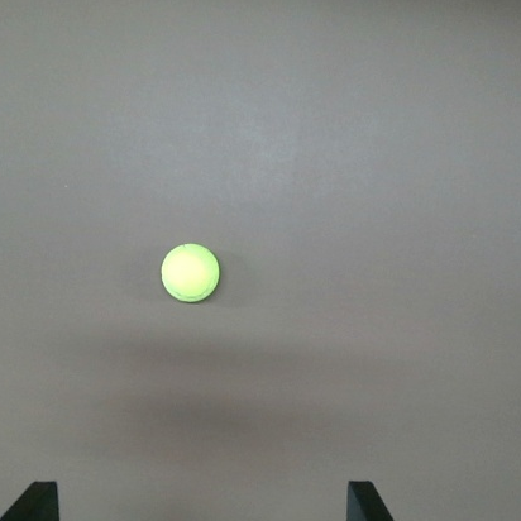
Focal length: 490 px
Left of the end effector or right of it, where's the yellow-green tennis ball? Left, no doubt.
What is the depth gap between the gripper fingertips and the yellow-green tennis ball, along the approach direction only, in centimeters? 39 cm along the approach axis.
